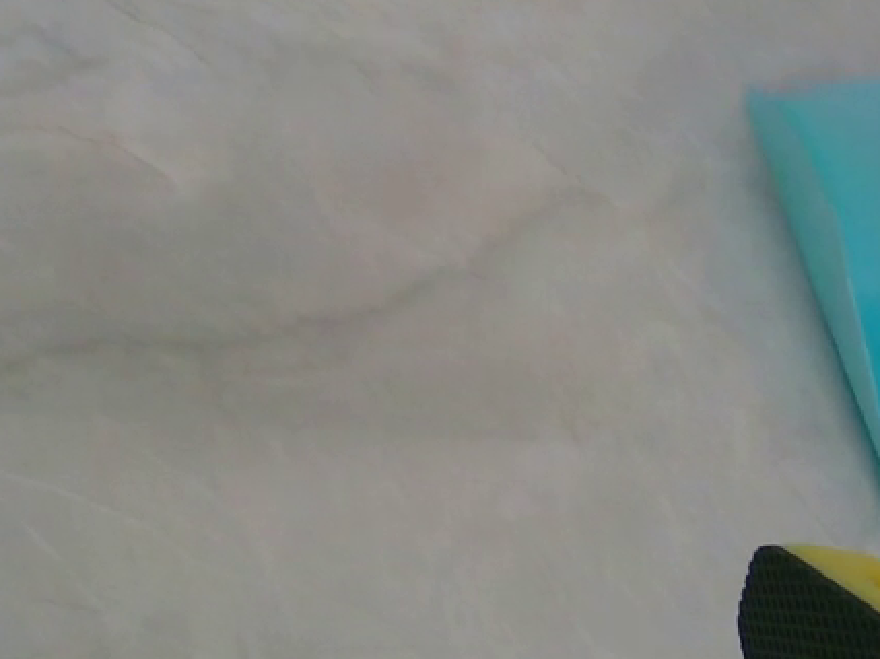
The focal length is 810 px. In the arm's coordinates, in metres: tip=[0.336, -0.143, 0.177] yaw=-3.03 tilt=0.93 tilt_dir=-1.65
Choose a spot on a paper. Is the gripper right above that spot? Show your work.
Paper: at (860, 153)
Going straight down, the gripper lands at: (205, 644)
Error right in the picture ≈ 0.260 m
Error up in the picture ≈ 0.189 m
Picture right, in the arm's axes = (cos(yaw), sin(yaw)) = (cos(-3.03), sin(-3.03)) = (-0.994, -0.111)
Picture up, in the arm's axes = (-sin(yaw), cos(yaw)) = (0.111, -0.994)
Move = error right × picture right + error up × picture up = 0.260 × (-0.994, -0.111) + 0.189 × (0.111, -0.994) = (-0.237, -0.217) m
New position = tip + move = (0.336, -0.143) + (-0.237, -0.217) = (0.099, -0.360) m
Distance to move = √((-0.237)² + (-0.217)²) = 0.321 m
Lined up (within 0.02 m)? 0.321 ≥ 0.02, so no
